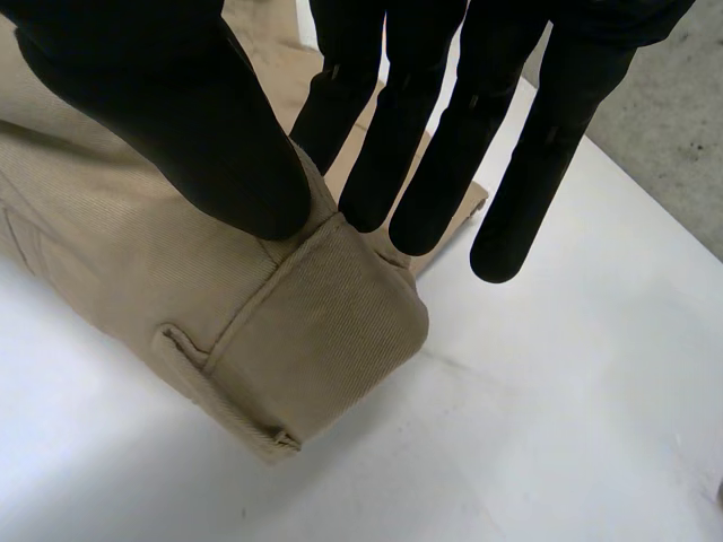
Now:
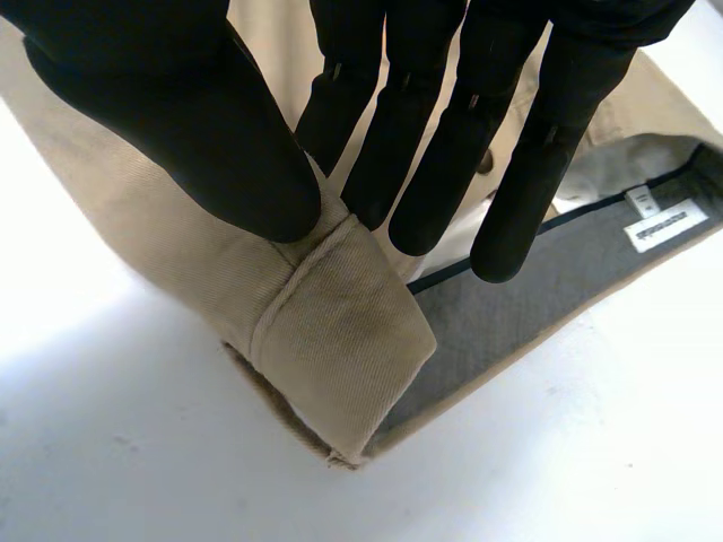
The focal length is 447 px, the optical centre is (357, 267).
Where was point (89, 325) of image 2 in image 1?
out of view
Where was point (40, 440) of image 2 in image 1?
out of view
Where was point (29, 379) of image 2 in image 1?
out of view
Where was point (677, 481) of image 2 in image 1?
out of view
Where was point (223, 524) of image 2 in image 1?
out of view
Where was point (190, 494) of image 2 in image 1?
out of view
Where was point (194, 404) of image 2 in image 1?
out of view
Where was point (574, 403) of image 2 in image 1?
out of view
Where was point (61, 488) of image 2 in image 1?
out of view
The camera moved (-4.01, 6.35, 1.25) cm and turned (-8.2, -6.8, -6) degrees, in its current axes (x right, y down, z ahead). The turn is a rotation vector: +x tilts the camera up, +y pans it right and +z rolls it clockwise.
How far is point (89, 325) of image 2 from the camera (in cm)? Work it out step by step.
In image 1: out of view, so can't triangulate
Estimated depth: about 14.0 cm
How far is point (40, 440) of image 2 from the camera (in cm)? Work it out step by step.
In image 1: out of view, so can't triangulate
Estimated depth: about 12.5 cm
